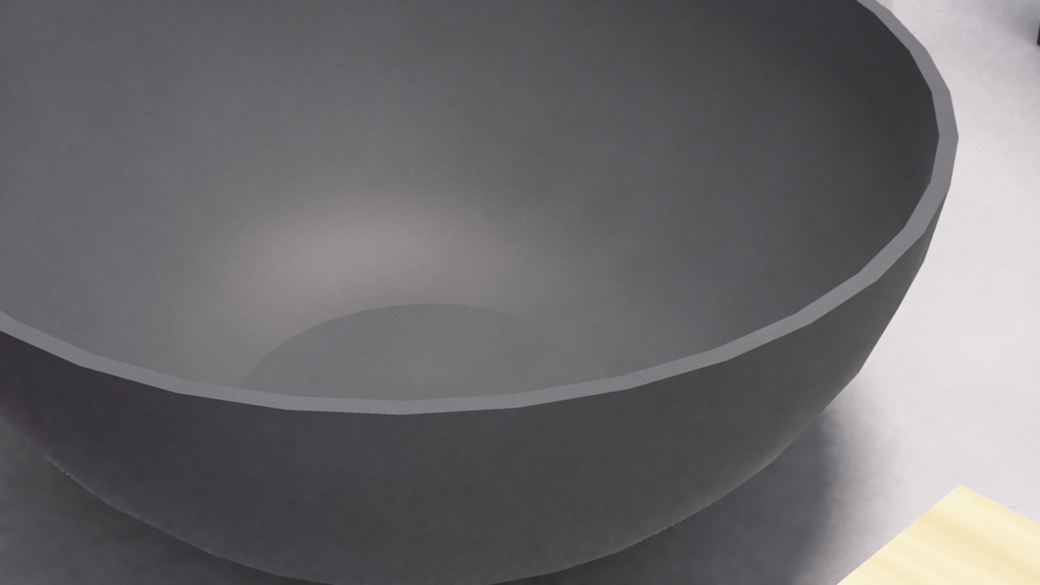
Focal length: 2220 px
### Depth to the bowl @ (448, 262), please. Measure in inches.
Approximately 17 inches

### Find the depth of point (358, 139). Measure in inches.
Approximately 17 inches

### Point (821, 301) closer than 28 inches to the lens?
Yes

